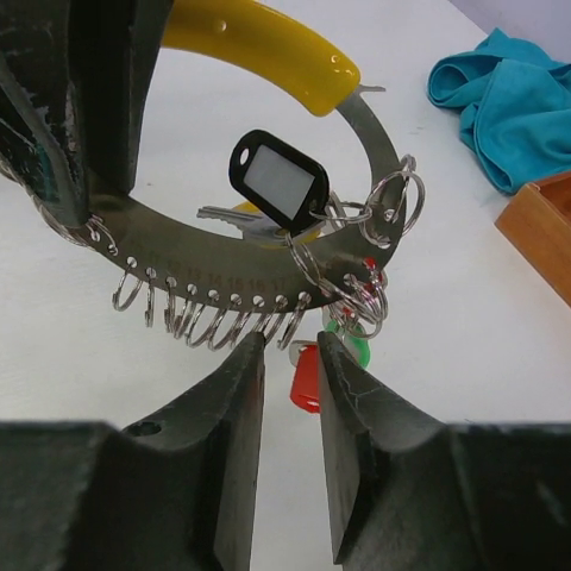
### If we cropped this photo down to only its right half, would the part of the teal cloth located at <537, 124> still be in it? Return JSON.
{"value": "yes"}

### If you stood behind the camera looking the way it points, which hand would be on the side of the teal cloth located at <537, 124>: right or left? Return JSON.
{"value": "right"}

